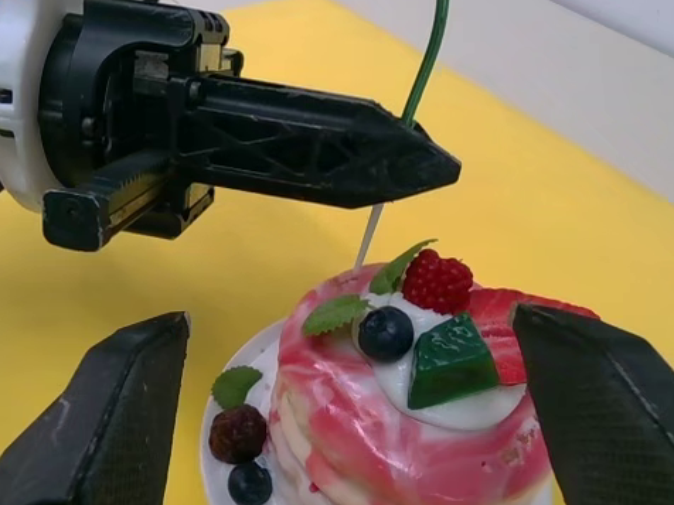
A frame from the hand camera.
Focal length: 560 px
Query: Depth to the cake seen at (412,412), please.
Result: 13.9 cm
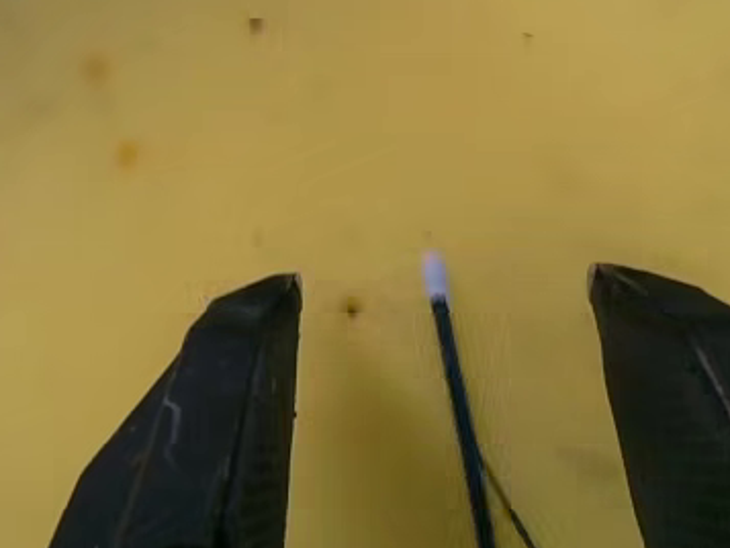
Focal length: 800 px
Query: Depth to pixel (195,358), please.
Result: 7.6 cm
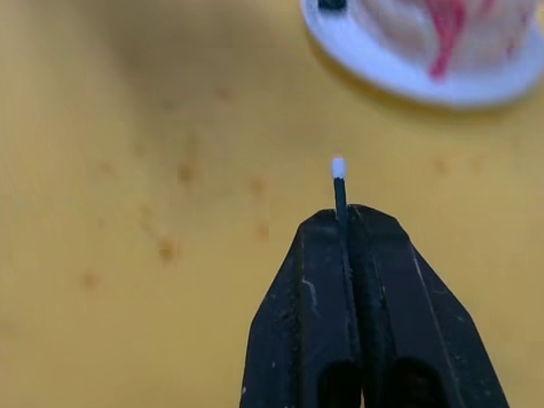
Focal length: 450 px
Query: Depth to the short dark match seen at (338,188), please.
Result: 10.2 cm
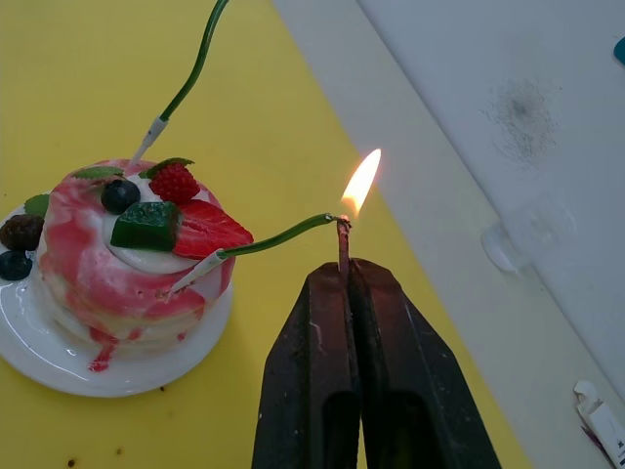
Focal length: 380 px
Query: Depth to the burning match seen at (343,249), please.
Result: 9.8 cm
